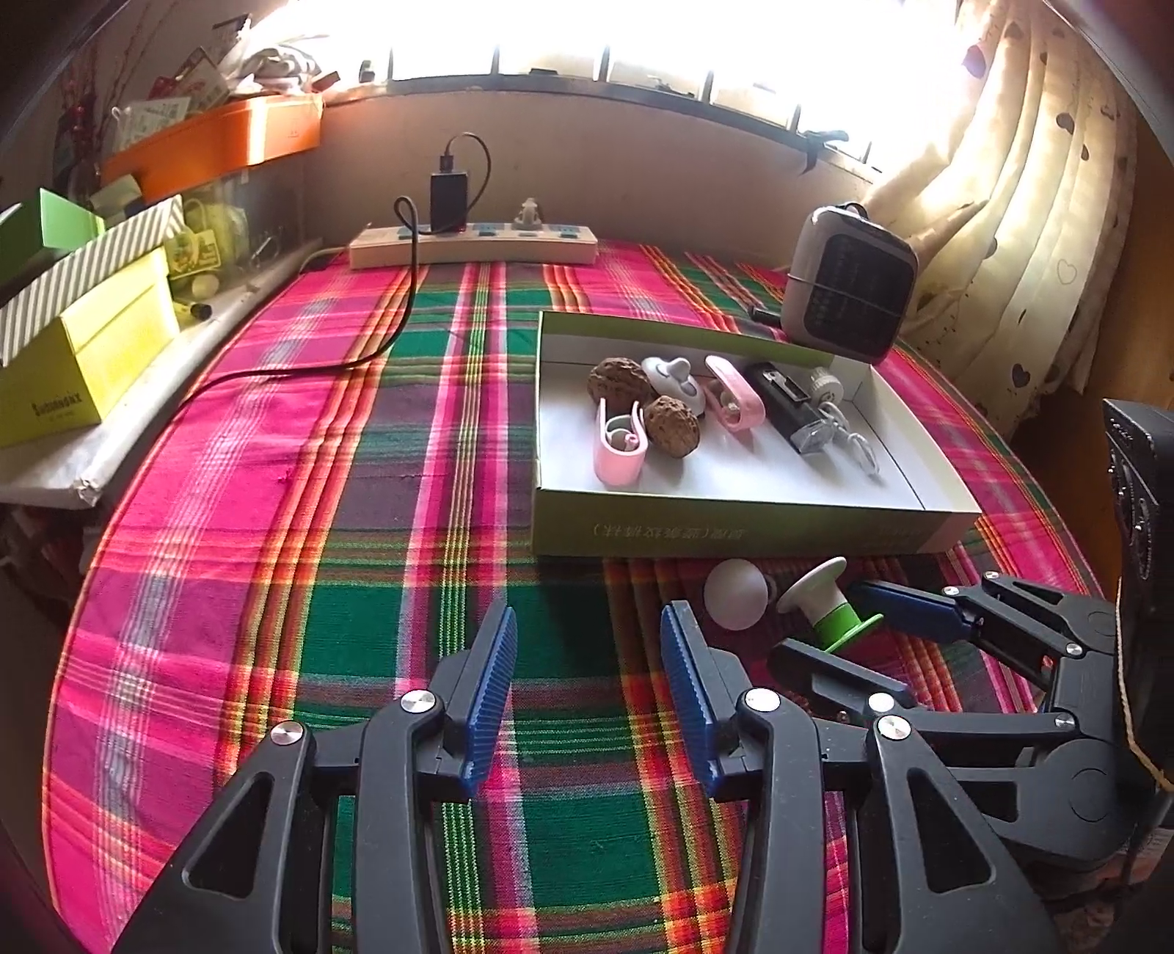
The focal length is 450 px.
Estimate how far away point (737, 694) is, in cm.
8.0
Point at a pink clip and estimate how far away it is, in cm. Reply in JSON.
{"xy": [731, 398], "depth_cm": 24.3}
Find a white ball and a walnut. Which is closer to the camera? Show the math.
White ball: pixel (735, 588), depth ≈ 15.0 cm
Walnut: pixel (670, 425), depth ≈ 20.2 cm
Depths: 15.0 < 20.2
Answer: white ball
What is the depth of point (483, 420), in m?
0.225
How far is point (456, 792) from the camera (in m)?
0.064
